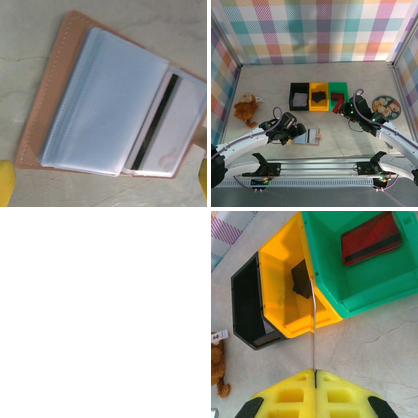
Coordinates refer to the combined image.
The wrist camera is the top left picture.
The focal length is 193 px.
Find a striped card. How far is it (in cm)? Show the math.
Location: (156, 121)
Edge pixels: (148, 175), (193, 76)
Apparent size = sqrt((193 - 148)^2 + (175 - 76)^2) = 109 px
True size ≈ 9.5 cm
Depth = focal length * true size / apparent size = 193 * 9.5 / 109 = 16.8 cm
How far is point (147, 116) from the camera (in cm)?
15.0
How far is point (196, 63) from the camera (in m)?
0.17
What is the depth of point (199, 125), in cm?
18.5
